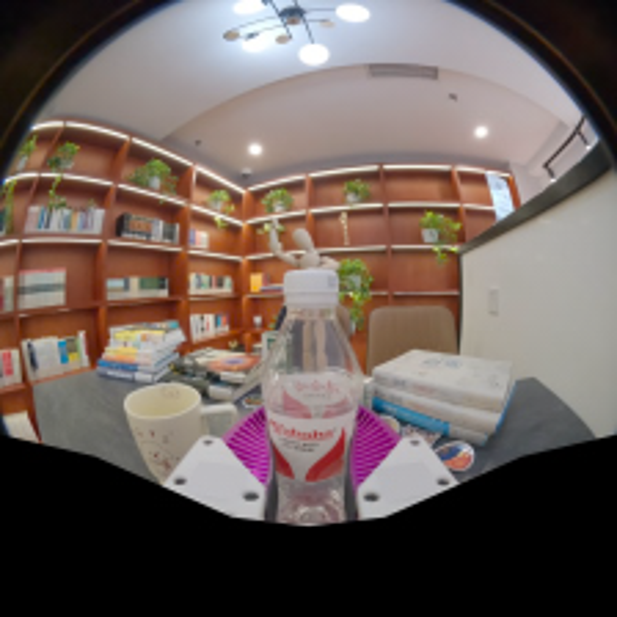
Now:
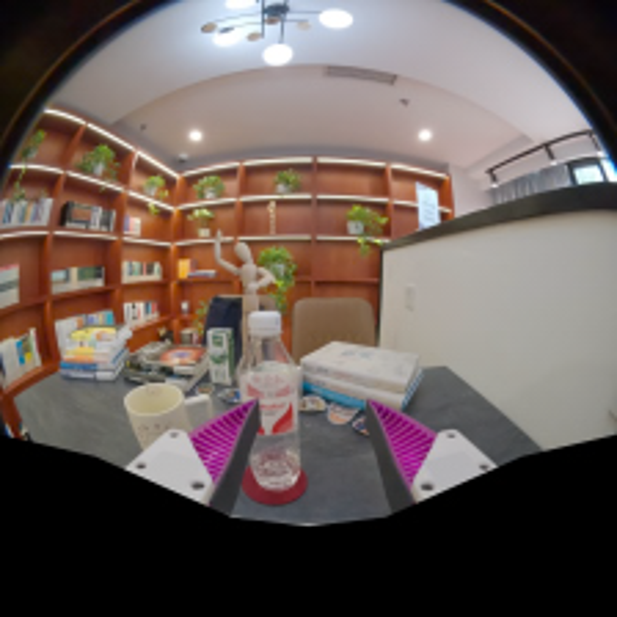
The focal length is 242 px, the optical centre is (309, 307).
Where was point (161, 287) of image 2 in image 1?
[232, 301]
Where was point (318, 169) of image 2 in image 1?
[385, 177]
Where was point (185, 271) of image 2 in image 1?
[258, 285]
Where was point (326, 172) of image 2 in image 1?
[394, 179]
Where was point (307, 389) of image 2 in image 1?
[377, 407]
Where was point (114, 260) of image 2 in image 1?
[179, 272]
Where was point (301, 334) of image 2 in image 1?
[377, 346]
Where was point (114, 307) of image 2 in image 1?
[180, 317]
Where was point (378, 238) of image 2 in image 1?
[454, 245]
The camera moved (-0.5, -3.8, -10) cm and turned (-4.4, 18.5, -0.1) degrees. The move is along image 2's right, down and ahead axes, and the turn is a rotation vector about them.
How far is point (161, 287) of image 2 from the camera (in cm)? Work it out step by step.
In image 1: (232, 301)
Lens distortion: too large to triangulate
Estimated depth ~ 234.4 cm
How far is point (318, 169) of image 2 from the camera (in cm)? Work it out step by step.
In image 1: (385, 177)
Lens distortion: too large to triangulate
Estimated depth ~ 227.2 cm
